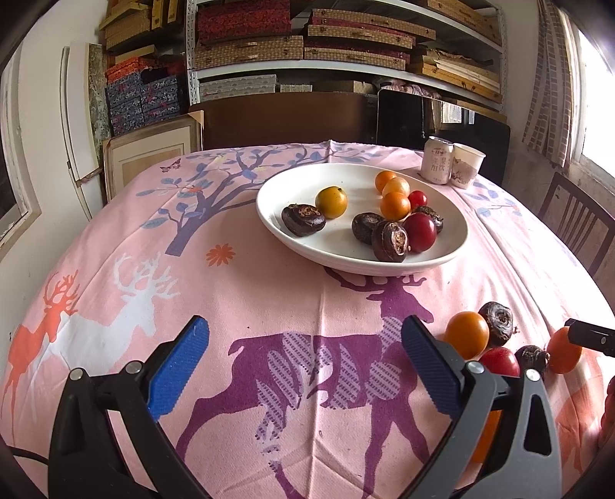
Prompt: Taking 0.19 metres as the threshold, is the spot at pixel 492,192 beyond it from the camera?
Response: Yes.

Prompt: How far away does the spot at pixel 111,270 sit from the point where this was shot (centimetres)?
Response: It's about 20.4 centimetres away.

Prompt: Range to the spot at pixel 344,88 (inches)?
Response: 39.7 inches or so.

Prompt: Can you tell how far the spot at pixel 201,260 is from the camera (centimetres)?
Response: 23.1 centimetres, roughly.

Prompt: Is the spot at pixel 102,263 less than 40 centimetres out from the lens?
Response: Yes.

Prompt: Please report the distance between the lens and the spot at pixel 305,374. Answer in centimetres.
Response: Around 14.4 centimetres.

